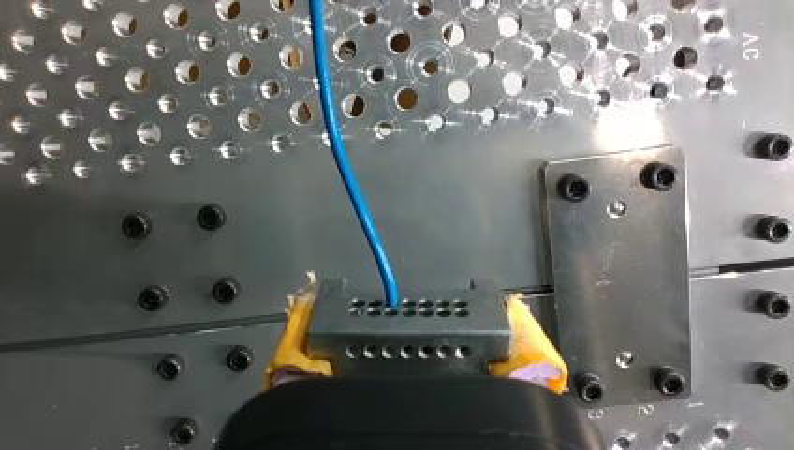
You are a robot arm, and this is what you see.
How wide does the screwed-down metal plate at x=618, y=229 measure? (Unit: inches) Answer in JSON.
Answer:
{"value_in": 2.0}
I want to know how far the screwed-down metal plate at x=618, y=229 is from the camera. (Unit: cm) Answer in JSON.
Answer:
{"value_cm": 21.2}
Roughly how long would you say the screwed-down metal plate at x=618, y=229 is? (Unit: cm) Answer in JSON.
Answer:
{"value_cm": 9.9}
